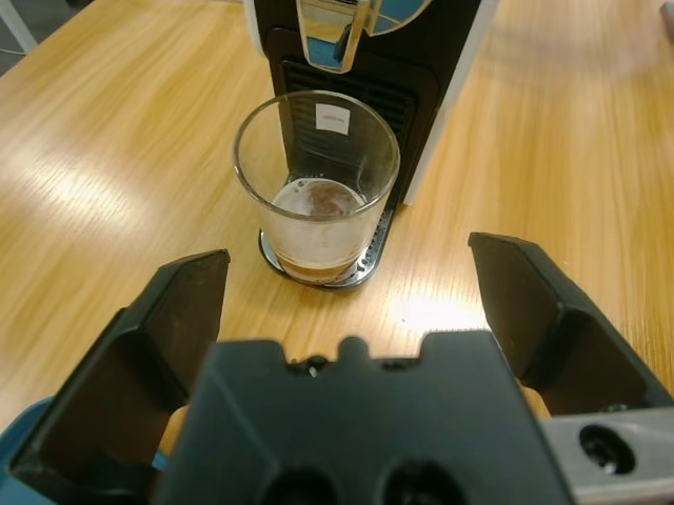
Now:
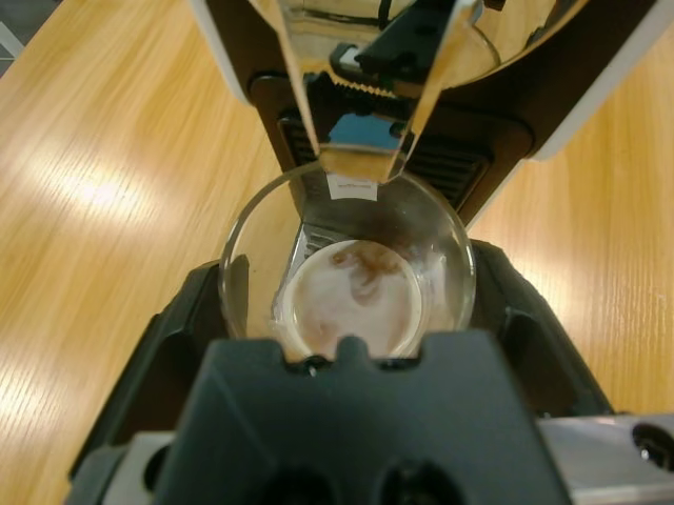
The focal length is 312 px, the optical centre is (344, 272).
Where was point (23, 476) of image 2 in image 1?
[6, 361]
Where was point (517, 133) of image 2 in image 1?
[430, 79]
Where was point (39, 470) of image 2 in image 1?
[23, 356]
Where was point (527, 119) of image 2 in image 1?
[434, 68]
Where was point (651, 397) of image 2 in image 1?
hidden
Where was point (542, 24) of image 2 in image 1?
out of view
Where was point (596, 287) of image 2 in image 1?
hidden
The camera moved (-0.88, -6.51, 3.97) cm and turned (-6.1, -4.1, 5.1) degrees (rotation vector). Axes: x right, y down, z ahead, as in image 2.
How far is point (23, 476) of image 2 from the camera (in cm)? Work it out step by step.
Same point in image 1: (6, 361)
Lens distortion: too large to triangulate
Depth ≈ 17.0 cm
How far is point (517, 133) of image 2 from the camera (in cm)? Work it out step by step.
Same point in image 1: (430, 79)
Lens distortion: small
Without the rotation = (430, 79) rotated by (6.1, 4.1, -5.1) degrees = (441, 16)
Parallax in y = 16 − 133 = -117 px
Pixels from centre = 16 − 272 = -256 px
Depth = (focal length × move down − pixels from centre × move ahead) / parallax = (312 × (-6.51) − (-256) × 3.97) / (-117) = (-2031.12 − (-1016.32)) / (-117) = -1014.8 / (-117) = 8.7 cm
